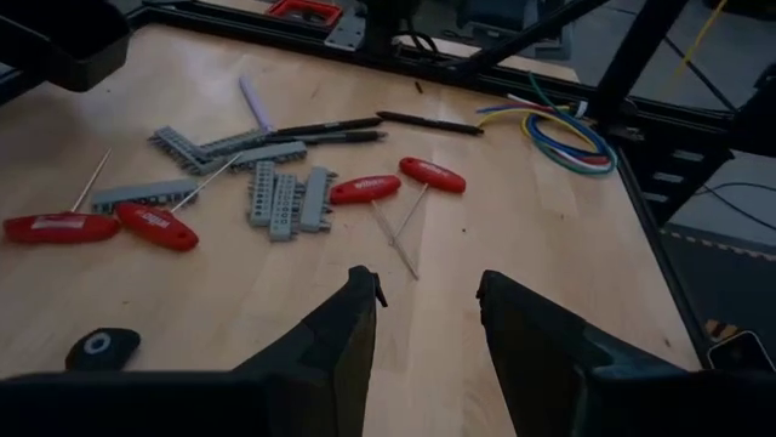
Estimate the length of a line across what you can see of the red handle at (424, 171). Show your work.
Actual size ≈ 7.6 cm
Edge pixels: (401, 162), (465, 188)
Apparent size = √((465 − 401)² + (188 − 162)²) = 69 px
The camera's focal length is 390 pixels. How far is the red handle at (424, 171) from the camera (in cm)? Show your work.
Distance = focal length × actual size ÷ apparent size = 390 × 7.6 ÷ 69 = 43.0 cm
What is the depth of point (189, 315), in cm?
29.0
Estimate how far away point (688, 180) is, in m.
0.662
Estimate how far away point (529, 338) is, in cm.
7.5
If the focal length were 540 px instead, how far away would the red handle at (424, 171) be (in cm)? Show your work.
Distance = focal length × actual size ÷ apparent size = 540 × 7.6 ÷ 69 = 59.5 cm
